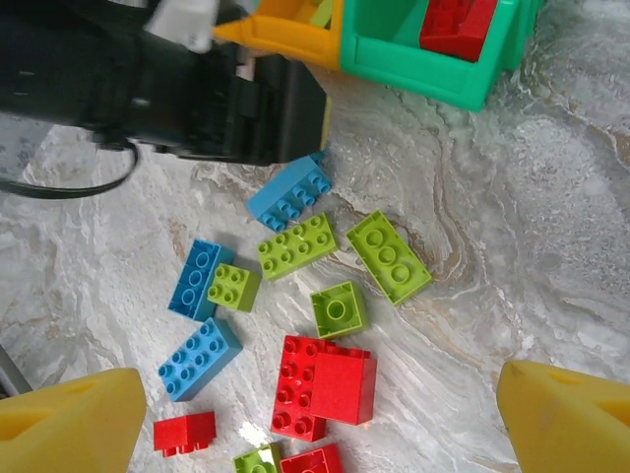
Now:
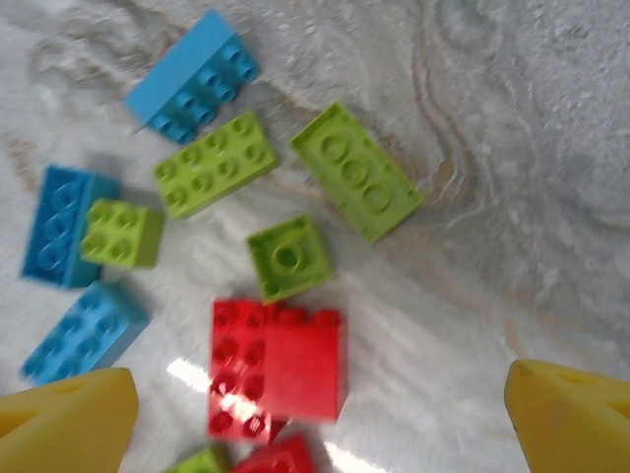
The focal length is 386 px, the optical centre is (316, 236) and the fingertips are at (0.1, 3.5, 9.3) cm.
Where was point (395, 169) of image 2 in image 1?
[415, 254]
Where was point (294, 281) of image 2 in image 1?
[340, 327]
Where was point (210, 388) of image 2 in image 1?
[275, 398]
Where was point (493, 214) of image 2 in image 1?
[486, 292]
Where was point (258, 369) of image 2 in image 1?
[309, 385]
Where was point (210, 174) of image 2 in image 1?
[292, 252]
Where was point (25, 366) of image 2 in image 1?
[159, 370]
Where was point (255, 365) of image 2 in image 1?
[307, 382]
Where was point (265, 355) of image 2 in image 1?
[314, 375]
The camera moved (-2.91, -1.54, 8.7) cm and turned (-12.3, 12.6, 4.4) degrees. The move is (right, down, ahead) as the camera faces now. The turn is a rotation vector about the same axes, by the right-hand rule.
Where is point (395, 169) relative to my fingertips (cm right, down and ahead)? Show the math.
Match in image 1: (415, 254)
Lens distortion: small
Corrected for the turn = (415, 254) rotated by (12.3, -12.6, -4.4) degrees = (326, 167)
Shift in x = 326 - 395 = -69 px
Pixels from centre = 326 - 316 = 10 px
Depth = (focal length × move right - pixels from centre × move ahead) / shift = (386 × (-2.91) - 10 × 8.7) / (-69) = (-1123.26 - 87) / (-69) = -1210.26 / (-69) = 17.5 cm
Right of the camera = (x - centre x) × depth / focal length = (395 - 316) × 17.5 / 386 = 3.6 cm
Down from the camera = (y - centre y) × depth / focal length = (169 - 236) × 17.5 / 386 = -3.0 cm
From the fingertips = (right, down, depth) - fingertips = (3.6, -3.0, 17.5) - (0.1, 3.5, 9.3) = (3.5, -6.5, 8.2) cm
Would closing now pinch that exact spot? no
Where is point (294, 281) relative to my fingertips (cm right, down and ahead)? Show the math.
Match in image 1: (340, 327)
Lens distortion: small
Corrected for the turn = (340, 327) rotated by (12.3, -12.6, -4.4) degrees = (258, 244)
Shift in y = 244 - 281 = -37 px
Pixels from centre = 244 - 236 = 8 px
Depth = (focal length × move down - pixels from centre × move ahead) / shift = (386 × (-1.54) - 8 × 8.7) / (-37) = (-594.44 - 69.6) / (-37) = -664.04 / (-37) = 17.9 cm
Right of the camera = (x - centre x) × depth / focal length = (294 - 316) × 17.9 / 386 = -1.0 cm
Down from the camera = (y - centre y) × depth / focal length = (281 - 236) × 17.9 / 386 = 2.1 cm
From the fingertips = (right, down, depth) - fingertips = (-1.0, 2.1, 17.9) - (0.1, 3.5, 9.3) = (-1.1, -1.4, 8.6) cm
Would closing now pinch that exact spot? no
